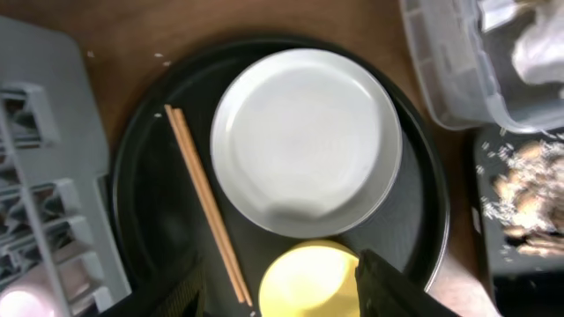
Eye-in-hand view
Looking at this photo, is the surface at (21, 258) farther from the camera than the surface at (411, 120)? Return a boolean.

true

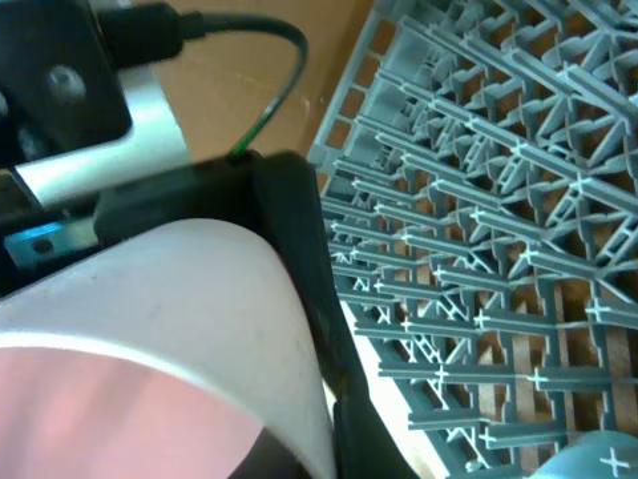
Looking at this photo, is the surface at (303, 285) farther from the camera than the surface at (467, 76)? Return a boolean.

false

